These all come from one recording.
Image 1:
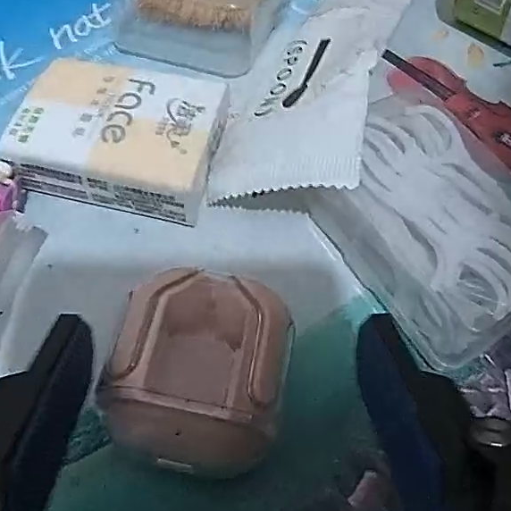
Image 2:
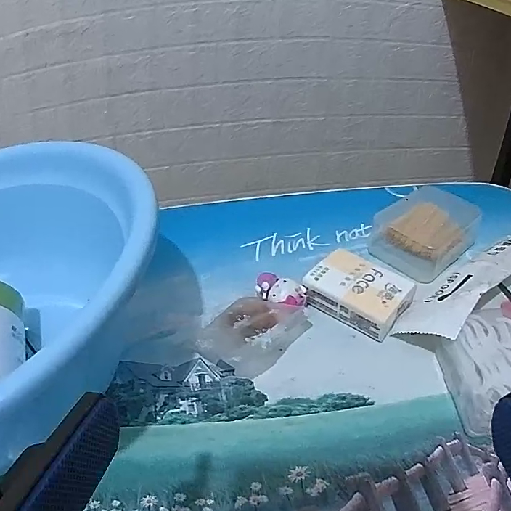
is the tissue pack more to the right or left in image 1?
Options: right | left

left

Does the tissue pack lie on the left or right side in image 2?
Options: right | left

right

